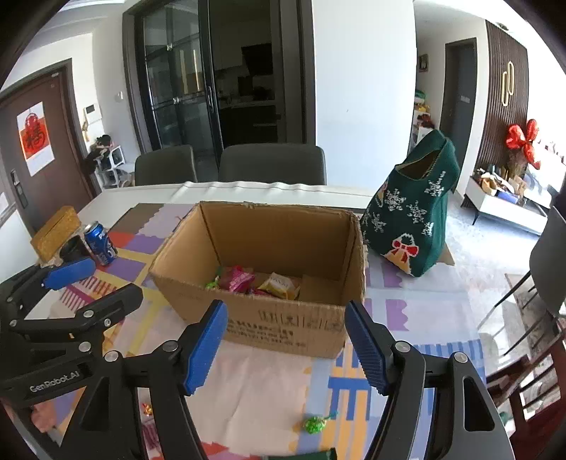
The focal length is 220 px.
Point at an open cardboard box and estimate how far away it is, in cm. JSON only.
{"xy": [283, 318], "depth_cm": 19.6}
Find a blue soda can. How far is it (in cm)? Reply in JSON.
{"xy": [100, 241], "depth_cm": 38.4}
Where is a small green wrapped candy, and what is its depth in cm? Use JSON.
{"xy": [315, 423], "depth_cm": 18.7}
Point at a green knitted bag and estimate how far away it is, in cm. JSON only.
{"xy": [410, 219], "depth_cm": 31.5}
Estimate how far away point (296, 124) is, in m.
1.378
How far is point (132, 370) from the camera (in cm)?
5.8
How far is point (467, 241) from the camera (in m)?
1.441
